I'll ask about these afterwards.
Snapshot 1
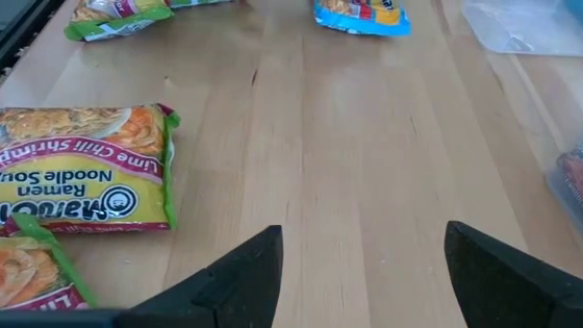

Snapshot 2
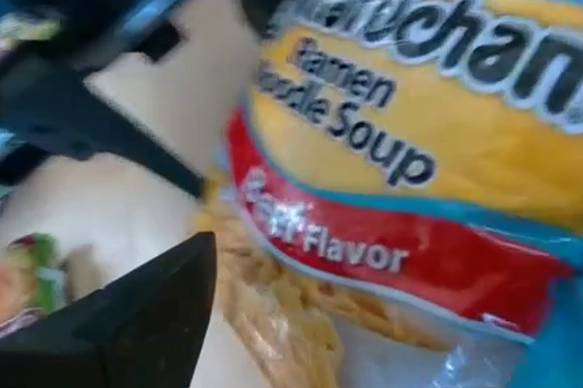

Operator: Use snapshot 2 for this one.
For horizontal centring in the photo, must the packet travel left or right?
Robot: left
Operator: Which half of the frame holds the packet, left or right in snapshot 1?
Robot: left
